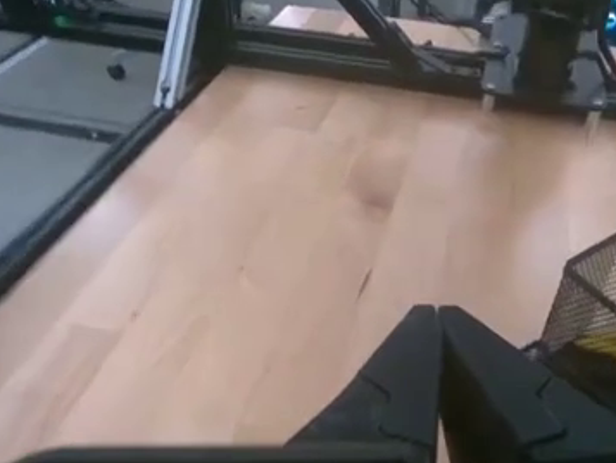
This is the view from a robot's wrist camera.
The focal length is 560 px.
Which has the larger distance to the camera, point (551, 358) or point (573, 54)?
Answer: Point (573, 54)
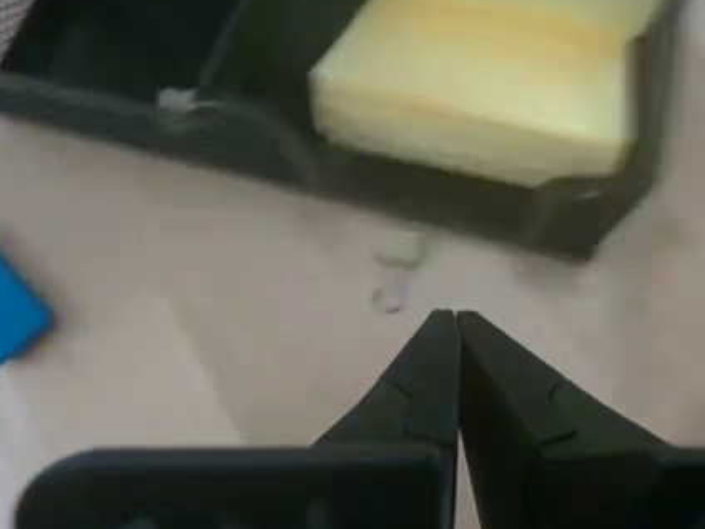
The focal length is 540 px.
Which has the larger distance to the camera, point (117, 113) or point (536, 93)?
Answer: Point (117, 113)
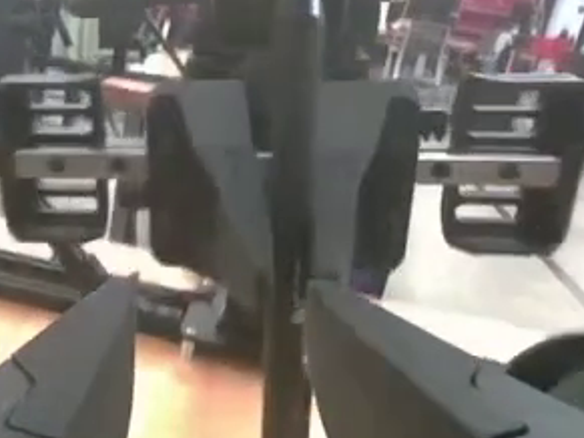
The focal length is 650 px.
Which has the larger distance to the camera, point (580, 244) or point (21, 91)?
Answer: Point (580, 244)
